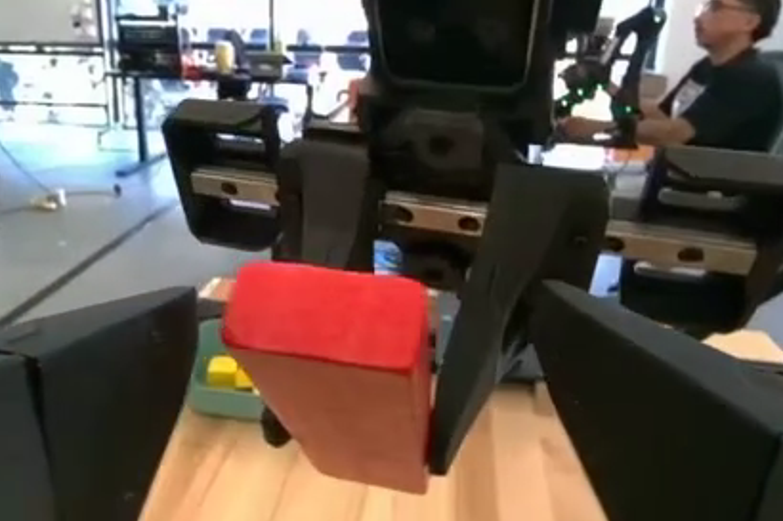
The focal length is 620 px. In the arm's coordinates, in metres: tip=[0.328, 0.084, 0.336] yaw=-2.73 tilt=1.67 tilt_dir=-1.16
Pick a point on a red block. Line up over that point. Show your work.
Red block: at (325, 331)
Where the gripper would land: (357, 405)
Offset right in the image ≈ -0.007 m
Offset up in the image ≈ -0.016 m (measured in the arm's xy plane; from this camera angle, the point appears above the landing spot)
Image right, in the arm's axes = (cos(yaw), sin(yaw)) = (cos(-2.73), sin(-2.73)) = (-0.916, -0.400)
Image up, in the arm's axes = (-sin(yaw), cos(yaw)) = (0.400, -0.916)
Move = offset right × image right + offset up × image up = -0.007 × (-0.916, -0.400) + (-0.016) × (0.400, -0.916) = (0.000, 0.017) m
Target = tip + move = (0.328, 0.084) + (0.000, 0.017) = (0.328, 0.101) m
Length of the move = √(0.000² + 0.017²) = 0.017 m
Lined up already (within 0.02 m)? 0.017 < 0.02, so yes
